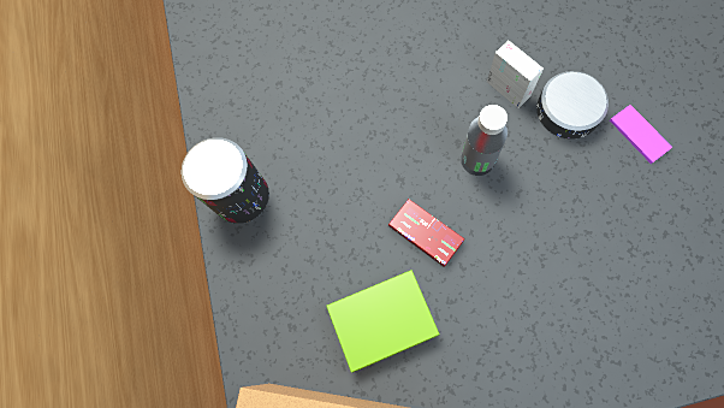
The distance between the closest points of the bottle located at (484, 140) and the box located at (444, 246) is 3 inches.
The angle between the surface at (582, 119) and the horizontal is 2°.
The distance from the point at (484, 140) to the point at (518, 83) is 5 inches.
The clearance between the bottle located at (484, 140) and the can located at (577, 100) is 3 inches.
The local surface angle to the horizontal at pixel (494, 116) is 0°.
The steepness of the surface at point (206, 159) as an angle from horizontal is 0°.
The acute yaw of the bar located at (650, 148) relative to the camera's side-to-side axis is 55°.
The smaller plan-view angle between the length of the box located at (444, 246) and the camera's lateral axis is 38°.
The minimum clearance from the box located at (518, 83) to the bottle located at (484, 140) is 3 inches.
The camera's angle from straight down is 18°.
